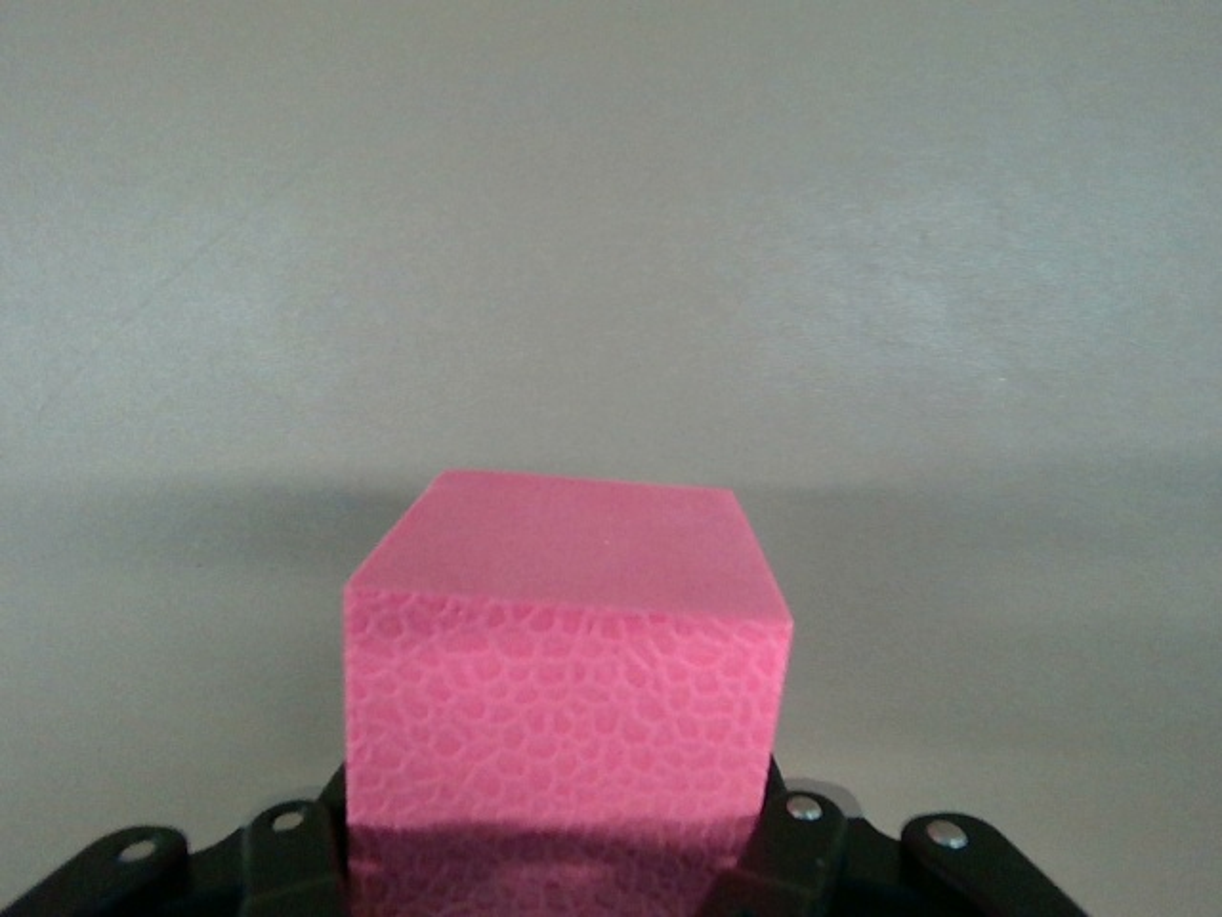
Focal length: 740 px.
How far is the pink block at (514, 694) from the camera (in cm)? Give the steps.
Actual span ≈ 5.8 cm
Edges: (346, 694), (779, 694)
Span in pixels = 779 − 346 = 433 px
Distance from the camera = focal length × actual span / span in pixels = 740 × 5.8 / 433 = 9.9 cm
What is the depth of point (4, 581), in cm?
27.2
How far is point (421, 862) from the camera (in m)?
0.10
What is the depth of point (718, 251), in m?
0.25
